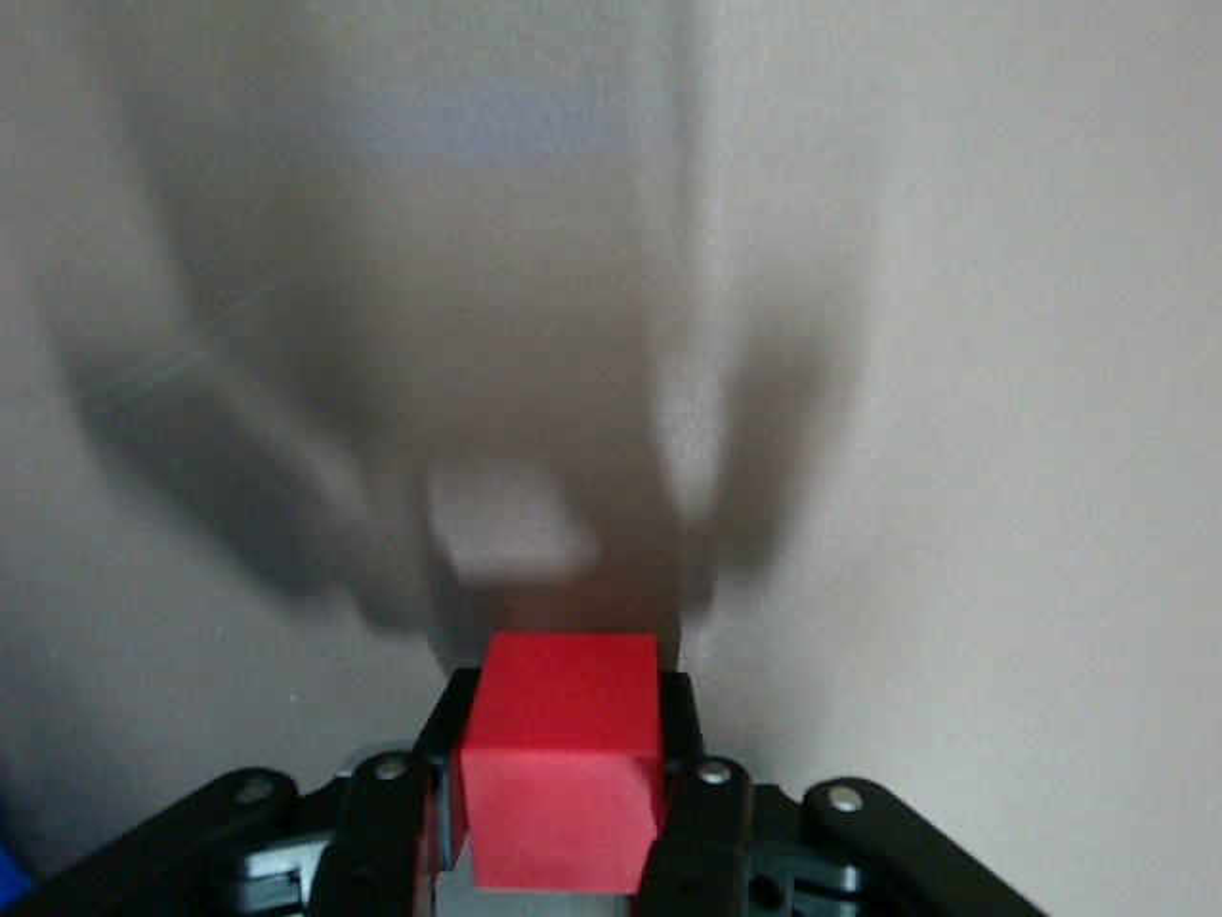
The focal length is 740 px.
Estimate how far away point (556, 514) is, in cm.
15.2
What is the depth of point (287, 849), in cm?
10.6
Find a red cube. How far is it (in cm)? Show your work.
Pixel: (564, 784)
Edges: (459, 763), (661, 763)
Apparent size = 661 - 459 = 202 px
Physical size: about 3.4 cm
Depth = focal length * physical size / apparent size = 740 * 3.4 / 202 = 12.5 cm
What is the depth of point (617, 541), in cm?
15.5
